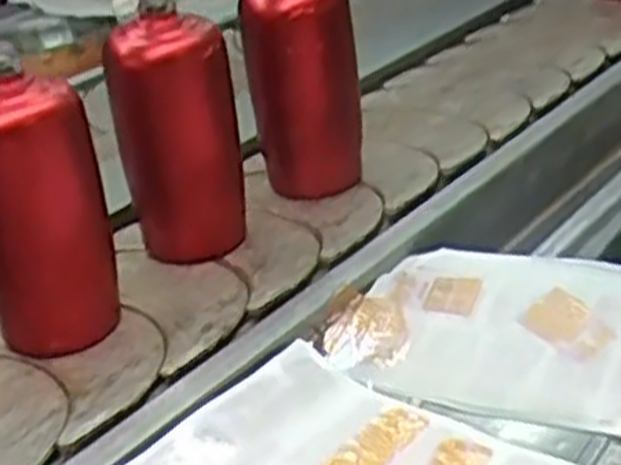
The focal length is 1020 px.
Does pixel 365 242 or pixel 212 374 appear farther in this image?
pixel 365 242

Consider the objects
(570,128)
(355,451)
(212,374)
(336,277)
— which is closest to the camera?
(355,451)

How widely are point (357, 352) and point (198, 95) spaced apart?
21.6 centimetres

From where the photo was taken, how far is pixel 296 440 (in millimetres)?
561

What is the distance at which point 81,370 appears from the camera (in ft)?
2.07

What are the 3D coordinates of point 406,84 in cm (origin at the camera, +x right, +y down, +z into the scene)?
(9.6, -14.7, 101.7)

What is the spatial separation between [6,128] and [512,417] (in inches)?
13.25

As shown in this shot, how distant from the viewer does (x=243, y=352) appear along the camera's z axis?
0.62m

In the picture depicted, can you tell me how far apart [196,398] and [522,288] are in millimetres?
221

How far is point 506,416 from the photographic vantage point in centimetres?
56.8

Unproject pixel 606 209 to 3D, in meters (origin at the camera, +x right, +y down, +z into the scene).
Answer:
(0.243, -0.019, 0.834)

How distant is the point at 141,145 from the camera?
727mm

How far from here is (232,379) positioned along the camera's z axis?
59.9cm

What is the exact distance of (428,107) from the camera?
99.9 cm

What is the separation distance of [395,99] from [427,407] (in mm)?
509

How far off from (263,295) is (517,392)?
18.8cm

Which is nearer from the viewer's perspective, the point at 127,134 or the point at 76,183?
the point at 76,183

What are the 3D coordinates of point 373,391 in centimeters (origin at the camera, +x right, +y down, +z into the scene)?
(3.7, 9.4, 60.1)

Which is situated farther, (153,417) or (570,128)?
(570,128)

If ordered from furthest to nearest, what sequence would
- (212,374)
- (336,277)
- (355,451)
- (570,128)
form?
(570,128) → (336,277) → (212,374) → (355,451)

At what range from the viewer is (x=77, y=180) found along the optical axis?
632 mm

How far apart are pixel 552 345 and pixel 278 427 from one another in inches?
6.92

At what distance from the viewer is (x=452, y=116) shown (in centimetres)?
98.1
